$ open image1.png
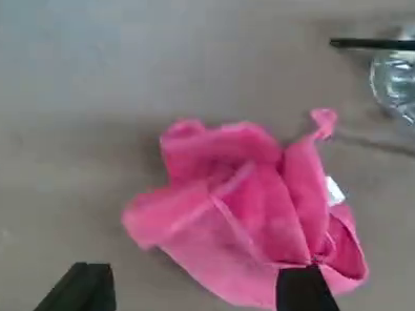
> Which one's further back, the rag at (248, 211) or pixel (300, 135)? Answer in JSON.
{"estimate": "pixel (300, 135)"}
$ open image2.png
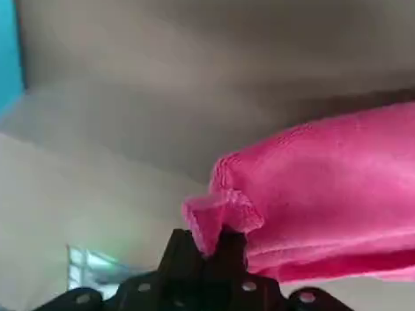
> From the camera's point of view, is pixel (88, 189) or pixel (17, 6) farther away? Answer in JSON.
{"estimate": "pixel (88, 189)"}
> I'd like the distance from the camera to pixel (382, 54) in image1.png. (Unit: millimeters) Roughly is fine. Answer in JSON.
{"estimate_mm": 274}
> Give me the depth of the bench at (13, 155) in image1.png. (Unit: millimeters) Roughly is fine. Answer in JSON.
{"estimate_mm": 271}
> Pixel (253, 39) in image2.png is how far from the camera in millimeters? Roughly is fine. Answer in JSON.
{"estimate_mm": 182}
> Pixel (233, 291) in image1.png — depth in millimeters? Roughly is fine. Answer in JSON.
{"estimate_mm": 282}
